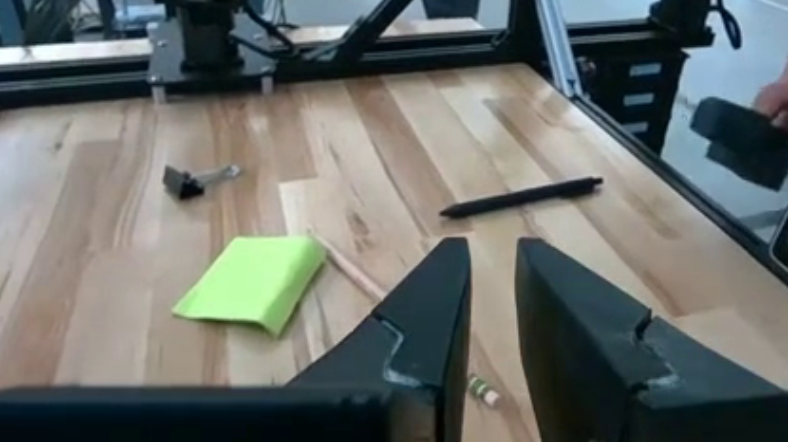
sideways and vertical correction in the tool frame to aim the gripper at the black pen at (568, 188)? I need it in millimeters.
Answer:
Right 87mm, down 136mm
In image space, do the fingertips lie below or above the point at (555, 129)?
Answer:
Below
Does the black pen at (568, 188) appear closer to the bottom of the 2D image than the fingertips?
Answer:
No
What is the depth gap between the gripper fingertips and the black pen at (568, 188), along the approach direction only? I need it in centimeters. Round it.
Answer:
37cm
